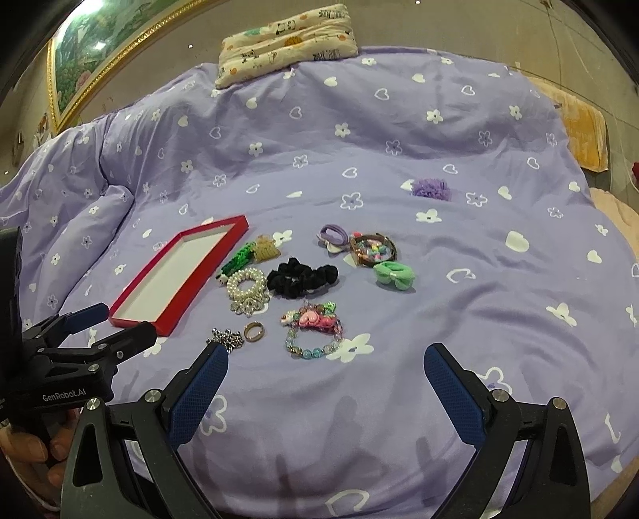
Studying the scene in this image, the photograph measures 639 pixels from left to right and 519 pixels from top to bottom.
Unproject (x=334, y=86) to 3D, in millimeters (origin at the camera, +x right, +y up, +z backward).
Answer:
(28, 505, -521)

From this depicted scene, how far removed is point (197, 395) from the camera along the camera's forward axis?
7.6 centimetres

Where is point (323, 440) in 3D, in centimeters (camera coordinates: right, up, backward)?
(-0.1, -12.3, -15.2)

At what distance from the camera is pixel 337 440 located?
150mm

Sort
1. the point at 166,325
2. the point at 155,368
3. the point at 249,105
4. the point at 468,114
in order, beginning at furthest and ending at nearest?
the point at 249,105, the point at 468,114, the point at 166,325, the point at 155,368

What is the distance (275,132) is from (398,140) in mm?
338

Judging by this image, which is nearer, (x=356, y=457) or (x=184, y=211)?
(x=356, y=457)

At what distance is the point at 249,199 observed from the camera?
1.842 feet

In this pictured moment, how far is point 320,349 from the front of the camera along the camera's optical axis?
217mm

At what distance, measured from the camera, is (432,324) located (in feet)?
0.666

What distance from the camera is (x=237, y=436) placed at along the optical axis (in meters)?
0.162

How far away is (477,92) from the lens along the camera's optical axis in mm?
422

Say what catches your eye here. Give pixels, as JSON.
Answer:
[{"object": "bead bracelet", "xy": [315, 331]}]

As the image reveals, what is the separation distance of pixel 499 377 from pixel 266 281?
29.0 cm

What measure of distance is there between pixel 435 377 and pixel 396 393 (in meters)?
0.082

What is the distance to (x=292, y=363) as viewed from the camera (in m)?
0.212

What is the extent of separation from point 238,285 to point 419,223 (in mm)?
287

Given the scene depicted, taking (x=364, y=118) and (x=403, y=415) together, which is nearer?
(x=403, y=415)
